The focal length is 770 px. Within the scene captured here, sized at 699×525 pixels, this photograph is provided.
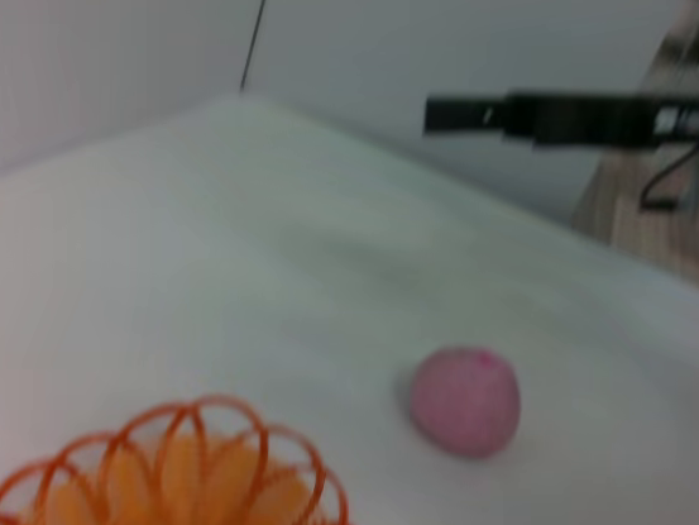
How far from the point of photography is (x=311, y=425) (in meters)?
0.411

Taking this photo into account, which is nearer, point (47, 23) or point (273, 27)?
point (47, 23)

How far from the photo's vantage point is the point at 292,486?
33.5cm

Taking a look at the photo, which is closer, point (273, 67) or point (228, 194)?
point (228, 194)

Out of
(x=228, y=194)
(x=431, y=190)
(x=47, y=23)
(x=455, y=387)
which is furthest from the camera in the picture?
(x=431, y=190)

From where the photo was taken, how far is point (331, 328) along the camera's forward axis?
497 mm

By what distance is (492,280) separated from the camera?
62.9 cm

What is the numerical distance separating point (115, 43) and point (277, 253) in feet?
0.686

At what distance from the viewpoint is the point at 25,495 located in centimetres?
31.8

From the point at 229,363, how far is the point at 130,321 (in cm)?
6.2

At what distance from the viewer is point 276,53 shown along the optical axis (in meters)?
0.828

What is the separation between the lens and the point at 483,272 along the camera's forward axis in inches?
25.03

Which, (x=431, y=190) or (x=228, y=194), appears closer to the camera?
(x=228, y=194)

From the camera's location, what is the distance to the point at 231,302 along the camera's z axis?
486mm

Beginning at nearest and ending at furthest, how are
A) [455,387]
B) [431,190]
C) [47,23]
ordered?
[455,387]
[47,23]
[431,190]

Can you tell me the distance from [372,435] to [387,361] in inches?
2.91

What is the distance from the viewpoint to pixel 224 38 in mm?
757

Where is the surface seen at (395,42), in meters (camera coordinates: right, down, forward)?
(0.046, -0.224, 0.791)

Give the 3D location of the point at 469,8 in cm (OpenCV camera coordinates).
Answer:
(11.6, -24.6, 75.9)

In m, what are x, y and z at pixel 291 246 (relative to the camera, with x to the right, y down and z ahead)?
(-0.043, -0.012, 0.573)

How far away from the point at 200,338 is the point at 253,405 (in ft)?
0.195

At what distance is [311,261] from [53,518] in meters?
0.311

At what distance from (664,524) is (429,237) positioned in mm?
301
